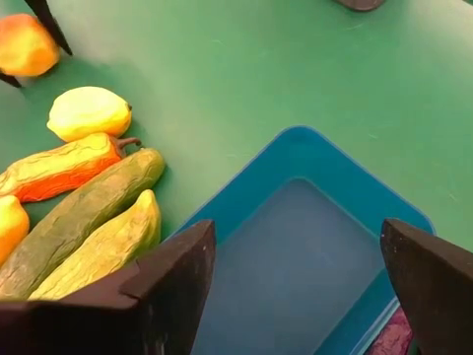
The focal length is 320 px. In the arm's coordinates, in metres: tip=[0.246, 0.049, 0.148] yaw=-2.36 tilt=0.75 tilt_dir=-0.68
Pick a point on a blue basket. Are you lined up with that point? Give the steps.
Blue basket: pixel (294, 246)
Spot straight below the gripper: (306, 275)
Gap right in the picture ≈ -0.009 m
Gap up in the picture ≈ 0.024 m
Picture right, in the arm's axes = (cos(yaw), sin(yaw)) = (cos(-2.36), sin(-2.36)) = (-0.710, -0.704)
Picture up, in the arm's axes = (-sin(yaw), cos(yaw)) = (0.704, -0.710)
Move = gap right × picture right + gap up × picture up = -0.009 × (-0.710, -0.704) + 0.024 × (0.704, -0.710) = (0.023, -0.011) m
New position = tip + move = (0.246, 0.049) + (0.023, -0.011) = (0.269, 0.038) m
Length of the move = √(0.023² + (-0.011)²) = 0.025 m
Lined up (within 0.02 m)? 0.025 ≥ 0.02, so no
